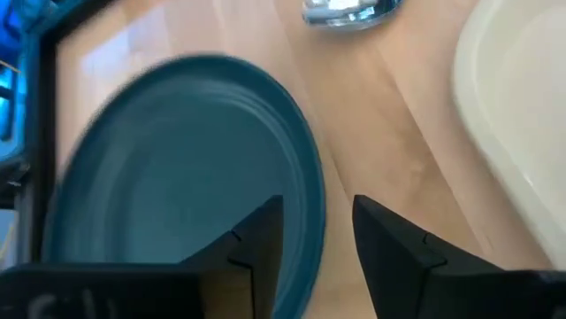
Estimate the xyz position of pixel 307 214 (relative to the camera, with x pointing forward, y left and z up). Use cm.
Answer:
(14.2, -1.1, -2.6)

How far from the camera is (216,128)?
0.178 m

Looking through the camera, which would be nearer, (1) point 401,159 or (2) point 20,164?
(1) point 401,159

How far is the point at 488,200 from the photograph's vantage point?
122mm

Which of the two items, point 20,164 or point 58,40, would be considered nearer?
point 20,164

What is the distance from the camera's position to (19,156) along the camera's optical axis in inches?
9.49

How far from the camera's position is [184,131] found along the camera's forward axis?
188 millimetres

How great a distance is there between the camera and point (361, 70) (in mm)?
158

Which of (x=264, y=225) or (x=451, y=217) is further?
(x=451, y=217)

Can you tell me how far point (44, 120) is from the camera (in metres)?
0.264

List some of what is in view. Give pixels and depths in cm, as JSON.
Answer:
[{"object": "plate", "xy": [177, 177], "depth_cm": 18.6}]

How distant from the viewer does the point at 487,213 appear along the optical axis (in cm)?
12.1

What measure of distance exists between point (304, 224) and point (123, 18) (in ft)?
0.824

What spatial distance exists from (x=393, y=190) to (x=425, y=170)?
0.056ft

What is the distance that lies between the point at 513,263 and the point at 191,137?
178 mm

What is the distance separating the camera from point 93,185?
208 mm

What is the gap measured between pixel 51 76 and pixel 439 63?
0.342 meters

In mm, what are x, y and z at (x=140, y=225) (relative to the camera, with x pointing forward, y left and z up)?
(191, 98, -42)
